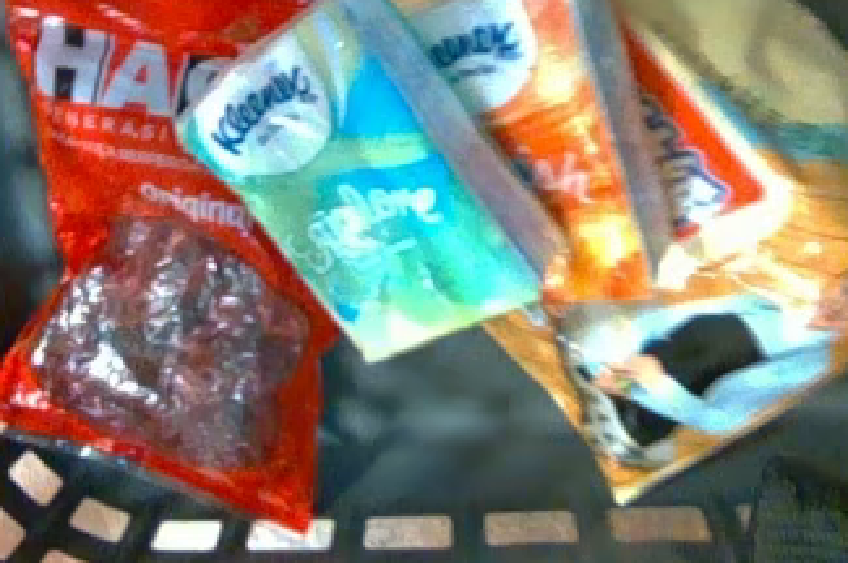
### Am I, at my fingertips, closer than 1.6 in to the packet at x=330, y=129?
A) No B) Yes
A) No

